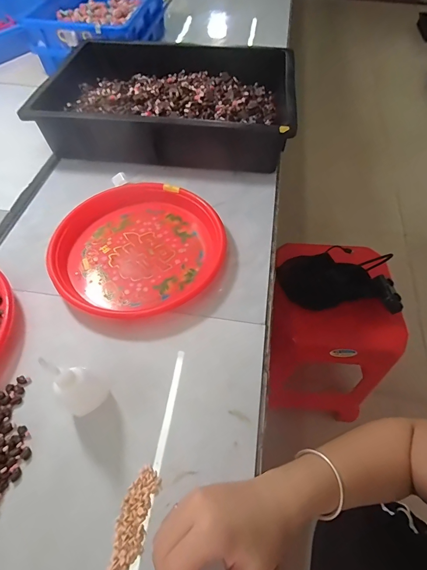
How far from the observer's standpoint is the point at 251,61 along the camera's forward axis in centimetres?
68.0

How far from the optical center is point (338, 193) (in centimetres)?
181.1

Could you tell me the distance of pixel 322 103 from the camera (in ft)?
6.26

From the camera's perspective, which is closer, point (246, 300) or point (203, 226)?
point (246, 300)

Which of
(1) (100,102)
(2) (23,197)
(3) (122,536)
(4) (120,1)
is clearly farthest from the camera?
(4) (120,1)

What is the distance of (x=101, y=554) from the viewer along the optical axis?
10.67 inches

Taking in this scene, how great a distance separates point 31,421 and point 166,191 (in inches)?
14.13

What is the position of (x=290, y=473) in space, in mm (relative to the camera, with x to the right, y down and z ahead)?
(70, 170, 283)

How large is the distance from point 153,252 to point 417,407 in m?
1.13

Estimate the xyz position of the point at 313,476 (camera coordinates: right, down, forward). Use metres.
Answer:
(0.091, 0.175, 0.287)

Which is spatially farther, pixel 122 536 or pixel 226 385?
pixel 226 385

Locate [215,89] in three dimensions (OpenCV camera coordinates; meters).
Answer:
(0.004, -0.382, 0.612)

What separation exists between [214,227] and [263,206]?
103mm

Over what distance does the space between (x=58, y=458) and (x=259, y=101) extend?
66.8 cm

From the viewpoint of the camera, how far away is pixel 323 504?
27.9 centimetres

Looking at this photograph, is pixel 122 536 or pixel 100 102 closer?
pixel 122 536

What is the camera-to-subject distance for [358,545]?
51.7 centimetres

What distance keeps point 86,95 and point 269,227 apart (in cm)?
46.6

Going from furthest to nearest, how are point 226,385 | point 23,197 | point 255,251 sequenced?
1. point 23,197
2. point 255,251
3. point 226,385

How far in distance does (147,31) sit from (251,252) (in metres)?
0.69

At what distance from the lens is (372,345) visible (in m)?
0.72

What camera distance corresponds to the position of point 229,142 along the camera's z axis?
0.49 metres

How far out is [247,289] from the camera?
1.390ft
